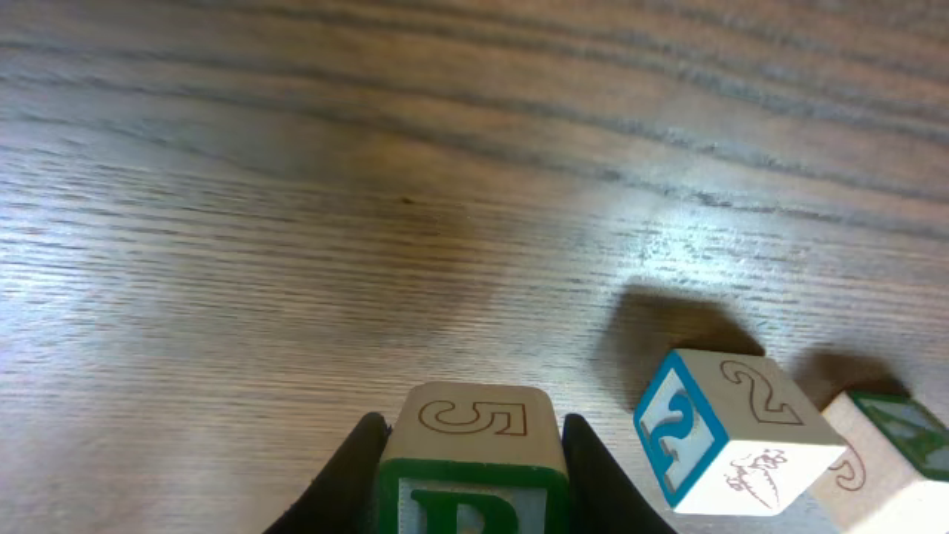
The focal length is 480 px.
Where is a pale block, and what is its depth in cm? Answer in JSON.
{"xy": [739, 439], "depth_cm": 10.1}
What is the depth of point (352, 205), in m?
0.095
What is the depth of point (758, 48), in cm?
8.5
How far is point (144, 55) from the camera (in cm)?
7.7
